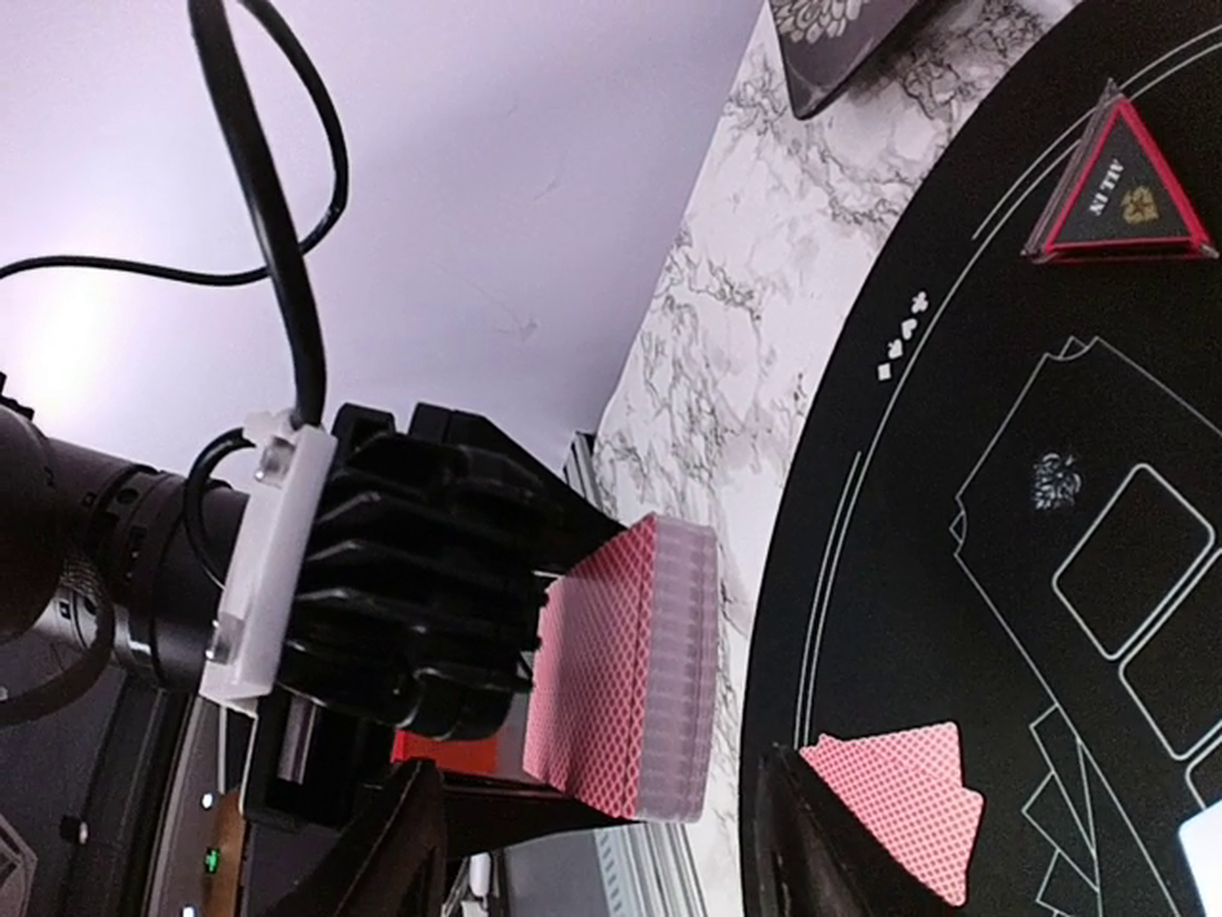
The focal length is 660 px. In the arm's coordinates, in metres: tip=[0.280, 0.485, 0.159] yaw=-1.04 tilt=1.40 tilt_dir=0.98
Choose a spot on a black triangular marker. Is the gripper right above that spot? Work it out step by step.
Black triangular marker: pixel (1117, 205)
Going straight down, the gripper lands at: (1079, 747)
Gap right in the picture ≈ 0.090 m
Gap up in the picture ≈ 0.129 m
Picture right, in the arm's axes = (cos(yaw), sin(yaw)) = (cos(-1.04), sin(-1.04)) = (0.506, -0.862)
Picture up, in the arm's axes = (-sin(yaw), cos(yaw)) = (0.862, 0.506)
Move = gap right × picture right + gap up × picture up = 0.090 × (0.506, -0.862) + 0.129 × (0.862, 0.506) = (0.157, -0.012) m
Target = tip + move = (0.280, 0.485) + (0.157, -0.012) = (0.437, 0.473) m
Length of the move = √(0.157² + (-0.012)²) = 0.157 m
Lined up (within 0.02 m)? 0.157 ≥ 0.02, so no
